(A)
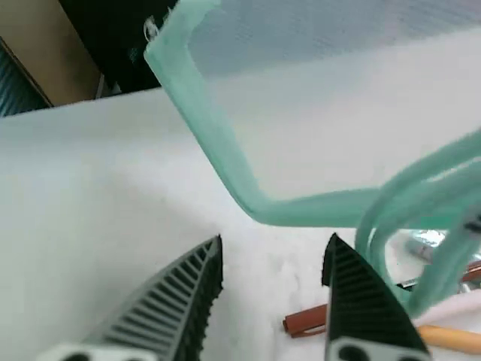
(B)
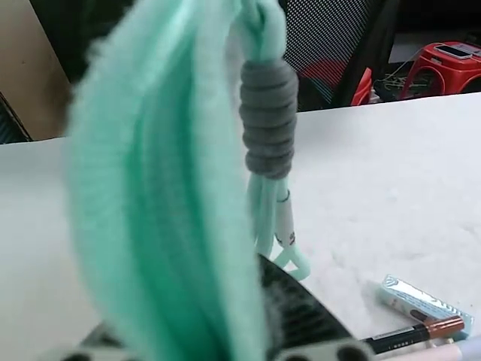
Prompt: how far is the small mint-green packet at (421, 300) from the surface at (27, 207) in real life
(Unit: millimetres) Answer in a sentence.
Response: The surface at (27, 207) and the small mint-green packet at (421, 300) are 366mm apart.

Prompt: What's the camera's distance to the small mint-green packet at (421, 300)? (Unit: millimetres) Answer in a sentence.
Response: The depth of the small mint-green packet at (421, 300) is 236mm.

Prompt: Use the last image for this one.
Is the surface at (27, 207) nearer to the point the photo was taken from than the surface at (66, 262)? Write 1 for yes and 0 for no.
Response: 0

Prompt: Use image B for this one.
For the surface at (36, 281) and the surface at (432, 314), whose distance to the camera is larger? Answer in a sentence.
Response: Of the surface at (36, 281) and the surface at (432, 314), the one with the larger depth is the surface at (36, 281).

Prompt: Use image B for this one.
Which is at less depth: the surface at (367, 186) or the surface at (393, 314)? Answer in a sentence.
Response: When the surface at (367, 186) and the surface at (393, 314) are compared by distance to the camera, the closer is the surface at (393, 314).

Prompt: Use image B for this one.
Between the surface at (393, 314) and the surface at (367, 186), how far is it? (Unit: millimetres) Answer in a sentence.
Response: The surface at (393, 314) lies at a distance from the surface at (367, 186) of about 142mm.

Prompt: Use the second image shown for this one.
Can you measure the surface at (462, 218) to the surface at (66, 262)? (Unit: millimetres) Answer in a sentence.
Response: The surface at (462, 218) and the surface at (66, 262) are 354mm apart.

